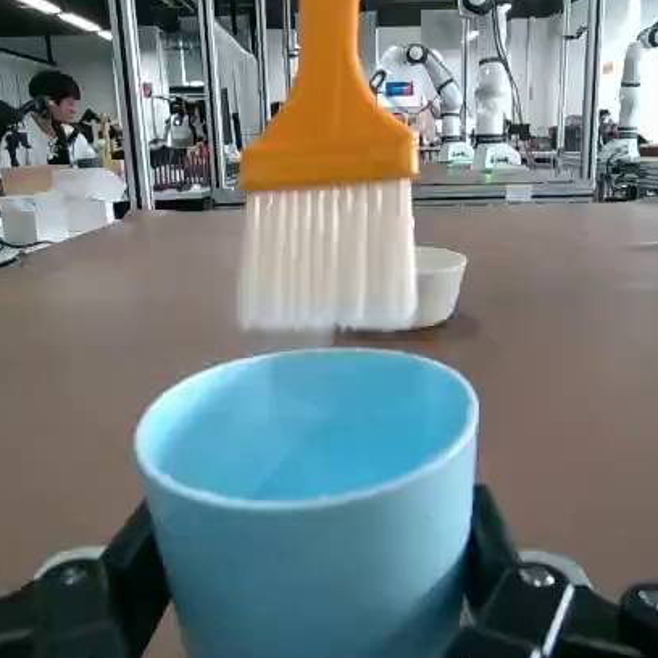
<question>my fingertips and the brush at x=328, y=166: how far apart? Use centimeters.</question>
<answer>8.8 cm</answer>
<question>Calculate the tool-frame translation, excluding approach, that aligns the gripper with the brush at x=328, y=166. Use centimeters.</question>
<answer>left by 0.1 cm; up by 8.5 cm</answer>
